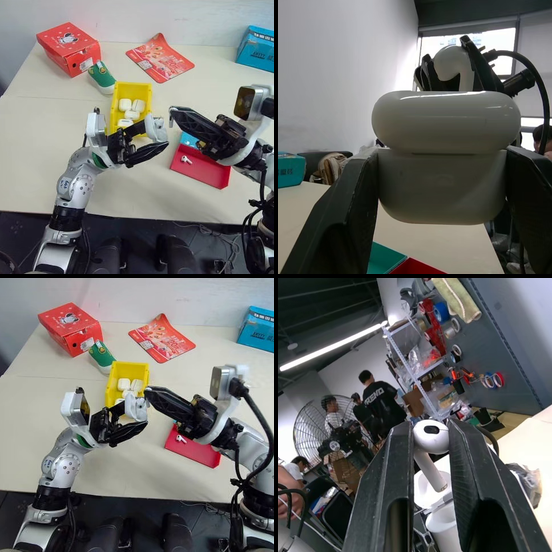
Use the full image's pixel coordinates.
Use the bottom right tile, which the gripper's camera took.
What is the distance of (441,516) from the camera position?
131 mm

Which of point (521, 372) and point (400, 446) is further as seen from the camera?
point (521, 372)

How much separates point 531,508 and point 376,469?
44 mm

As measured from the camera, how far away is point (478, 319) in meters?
1.040

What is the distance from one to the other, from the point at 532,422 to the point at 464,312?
57.4 cm

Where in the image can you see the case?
(423, 494)

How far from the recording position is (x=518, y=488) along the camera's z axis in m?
0.061

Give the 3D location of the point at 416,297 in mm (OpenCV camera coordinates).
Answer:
(9, -784, 1489)

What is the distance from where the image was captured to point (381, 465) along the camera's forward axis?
6.7 cm

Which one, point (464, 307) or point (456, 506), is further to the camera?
point (464, 307)

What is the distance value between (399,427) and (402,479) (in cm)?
2.5

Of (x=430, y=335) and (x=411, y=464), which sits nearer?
(x=411, y=464)

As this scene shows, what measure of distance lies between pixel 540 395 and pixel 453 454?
3.571 ft

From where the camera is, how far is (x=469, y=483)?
65mm

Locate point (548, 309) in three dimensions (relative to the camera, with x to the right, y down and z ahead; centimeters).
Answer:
(57.5, -45.8, 96.9)

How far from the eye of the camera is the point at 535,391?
1.010 m

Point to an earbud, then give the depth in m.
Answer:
[430,444], 0.096 m

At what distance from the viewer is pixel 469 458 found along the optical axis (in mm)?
69

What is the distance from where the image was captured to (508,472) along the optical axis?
0.065m
